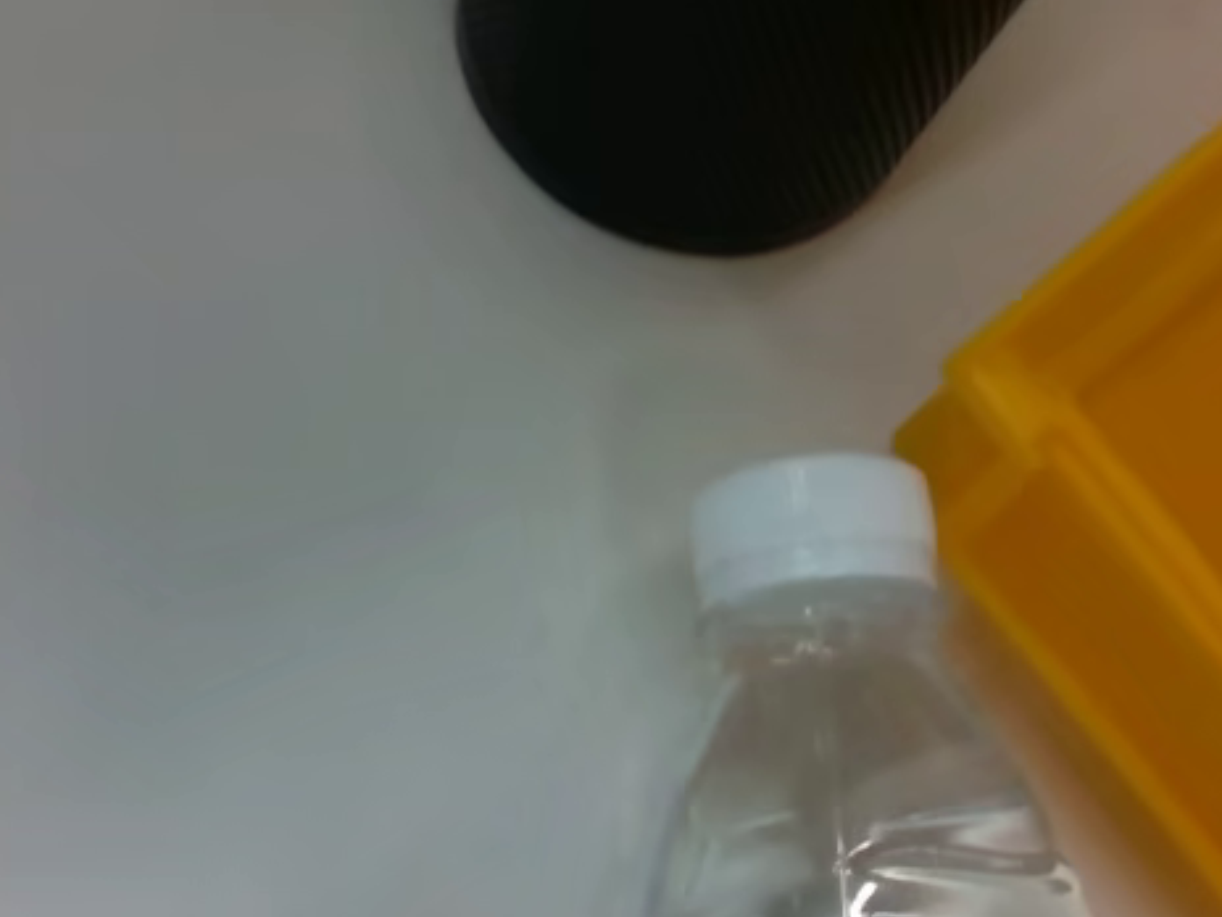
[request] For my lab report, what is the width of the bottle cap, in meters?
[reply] 0.016m
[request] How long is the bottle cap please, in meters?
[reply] 0.030m
